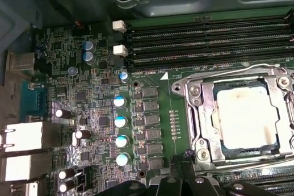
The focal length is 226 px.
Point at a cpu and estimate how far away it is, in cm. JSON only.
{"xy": [247, 119], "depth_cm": 16.5}
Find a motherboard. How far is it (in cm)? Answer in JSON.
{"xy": [157, 108], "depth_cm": 16.9}
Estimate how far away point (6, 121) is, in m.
0.147
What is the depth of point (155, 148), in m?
0.161
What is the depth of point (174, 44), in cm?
18.7
